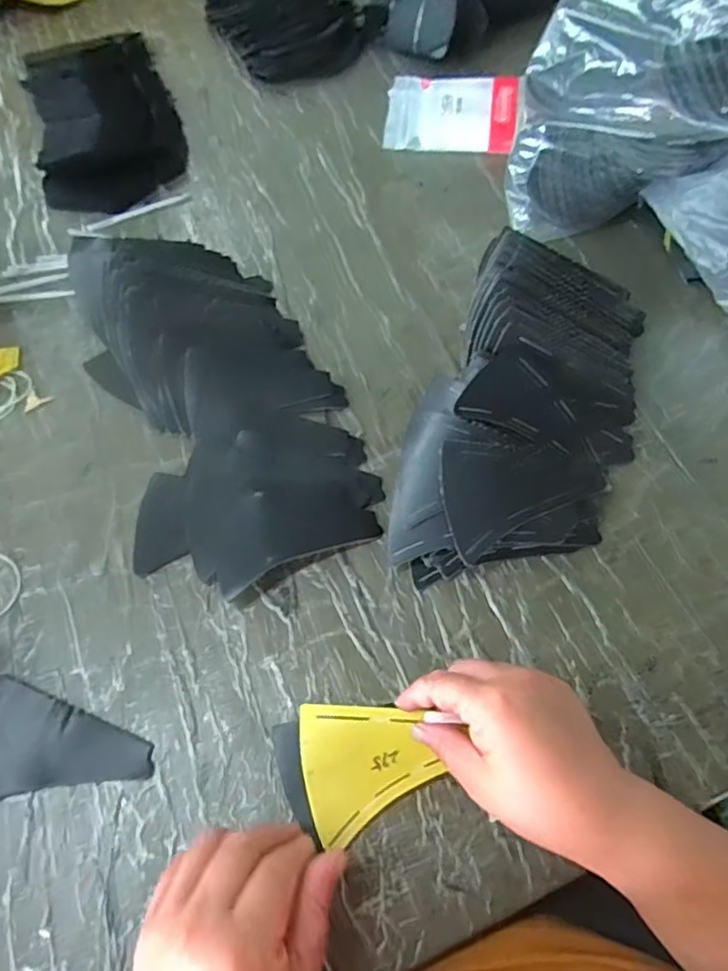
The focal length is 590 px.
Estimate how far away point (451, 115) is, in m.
0.643
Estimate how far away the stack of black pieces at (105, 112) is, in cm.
67.9
